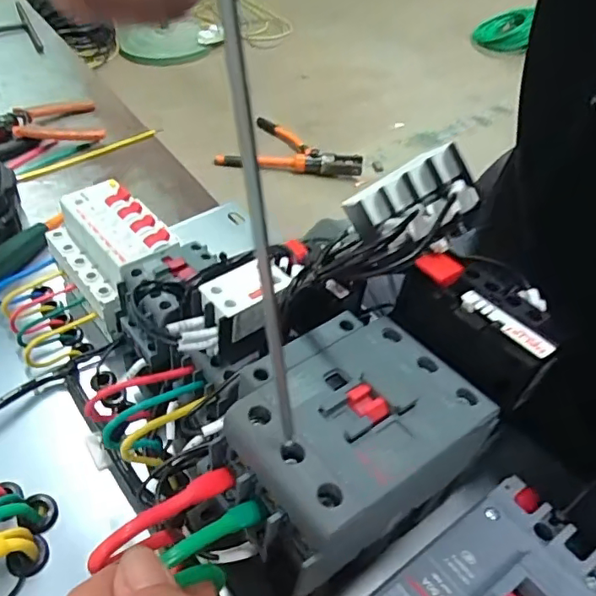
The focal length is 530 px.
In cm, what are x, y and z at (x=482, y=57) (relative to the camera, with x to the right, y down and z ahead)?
(70.1, -93.1, 235.6)

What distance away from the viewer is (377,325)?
0.811ft

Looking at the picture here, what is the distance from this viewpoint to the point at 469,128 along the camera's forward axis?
1963mm

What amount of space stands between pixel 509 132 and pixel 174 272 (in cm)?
192.7

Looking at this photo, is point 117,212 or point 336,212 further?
point 336,212

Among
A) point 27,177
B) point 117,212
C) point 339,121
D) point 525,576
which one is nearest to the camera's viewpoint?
point 525,576

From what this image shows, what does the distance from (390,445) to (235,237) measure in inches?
11.82

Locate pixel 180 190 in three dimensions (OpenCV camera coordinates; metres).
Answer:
(-0.117, -0.102, 0.518)

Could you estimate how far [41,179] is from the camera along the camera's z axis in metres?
0.515

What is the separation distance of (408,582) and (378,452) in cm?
5.7

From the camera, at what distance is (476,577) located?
0.705ft

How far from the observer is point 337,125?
2030 millimetres

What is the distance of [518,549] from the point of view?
225mm

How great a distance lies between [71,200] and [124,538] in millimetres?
254

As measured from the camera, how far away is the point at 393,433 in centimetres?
20.8

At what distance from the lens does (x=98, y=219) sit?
0.351m

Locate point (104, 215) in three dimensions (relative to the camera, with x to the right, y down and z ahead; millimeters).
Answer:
(-133, -54, 354)

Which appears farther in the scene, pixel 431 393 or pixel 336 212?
pixel 336 212

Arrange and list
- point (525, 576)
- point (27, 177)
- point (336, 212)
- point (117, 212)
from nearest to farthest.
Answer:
point (525, 576)
point (117, 212)
point (27, 177)
point (336, 212)

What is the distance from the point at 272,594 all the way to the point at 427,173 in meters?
0.205

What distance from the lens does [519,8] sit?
2521 mm

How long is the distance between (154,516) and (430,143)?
1.854m

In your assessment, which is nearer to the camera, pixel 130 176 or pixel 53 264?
pixel 53 264
